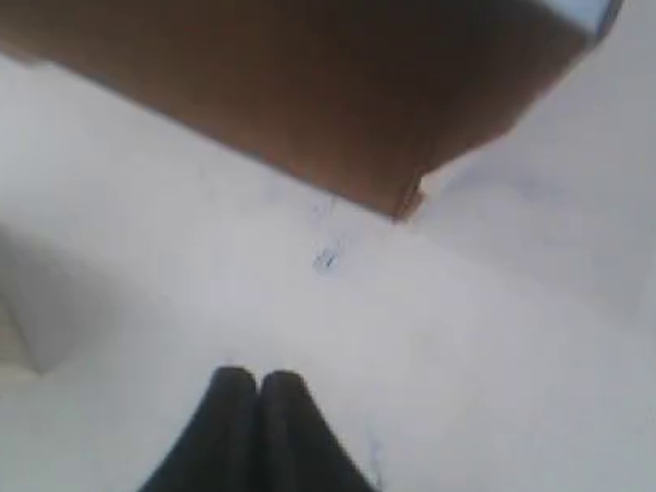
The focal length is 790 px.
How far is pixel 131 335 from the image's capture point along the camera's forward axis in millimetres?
232

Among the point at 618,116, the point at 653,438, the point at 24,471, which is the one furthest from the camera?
the point at 618,116

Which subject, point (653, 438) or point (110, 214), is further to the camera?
point (653, 438)

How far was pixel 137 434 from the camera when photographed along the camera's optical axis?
0.742ft

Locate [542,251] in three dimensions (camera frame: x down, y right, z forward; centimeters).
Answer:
(0.2, 7.0, 26.7)

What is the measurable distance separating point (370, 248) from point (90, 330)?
90mm

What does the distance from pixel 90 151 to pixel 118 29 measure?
4.1 centimetres

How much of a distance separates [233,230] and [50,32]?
8.6 cm

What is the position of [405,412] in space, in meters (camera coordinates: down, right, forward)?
(0.050, 0.023, 0.245)

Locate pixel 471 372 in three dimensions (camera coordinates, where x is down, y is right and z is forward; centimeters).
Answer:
(3.9, 4.4, 25.3)

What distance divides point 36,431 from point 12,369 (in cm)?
4.5

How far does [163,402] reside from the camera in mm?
230

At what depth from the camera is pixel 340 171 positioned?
253mm

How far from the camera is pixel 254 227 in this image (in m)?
0.248

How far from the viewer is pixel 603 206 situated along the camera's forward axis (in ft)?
0.905

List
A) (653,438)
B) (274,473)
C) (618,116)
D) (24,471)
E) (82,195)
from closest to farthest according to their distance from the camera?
(274,473)
(24,471)
(82,195)
(653,438)
(618,116)

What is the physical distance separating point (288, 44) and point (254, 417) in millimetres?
183

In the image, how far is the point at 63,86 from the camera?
244 millimetres

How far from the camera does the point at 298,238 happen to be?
25.0cm

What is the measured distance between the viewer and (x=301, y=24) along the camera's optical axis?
0.262 metres

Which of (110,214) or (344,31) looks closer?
(110,214)

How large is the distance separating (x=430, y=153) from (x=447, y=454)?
0.306ft
